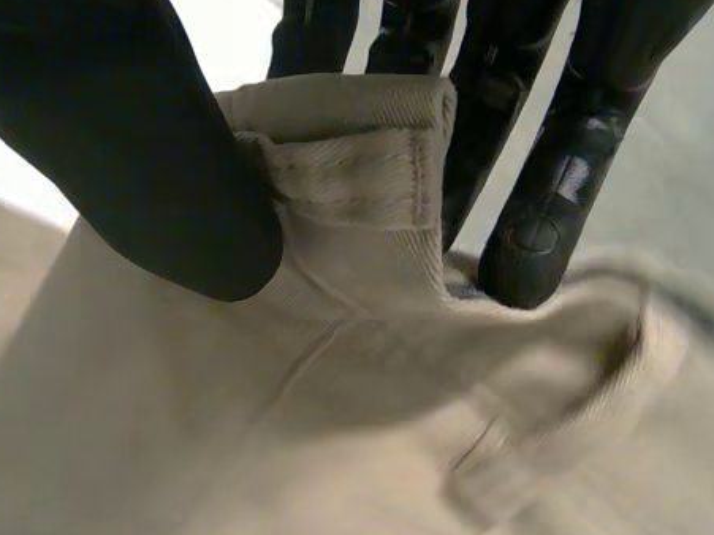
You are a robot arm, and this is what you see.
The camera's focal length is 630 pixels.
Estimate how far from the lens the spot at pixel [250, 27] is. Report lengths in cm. Close to 81.5 cm.
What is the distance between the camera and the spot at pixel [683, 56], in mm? The spot at pixel [683, 56] sits about 637 mm away.
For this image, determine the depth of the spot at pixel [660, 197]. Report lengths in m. Maybe 0.632 m.
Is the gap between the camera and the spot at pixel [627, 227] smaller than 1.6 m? yes
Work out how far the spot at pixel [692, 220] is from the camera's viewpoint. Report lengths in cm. 61.4 cm or so.
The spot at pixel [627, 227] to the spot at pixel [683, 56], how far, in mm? 176 mm or so.
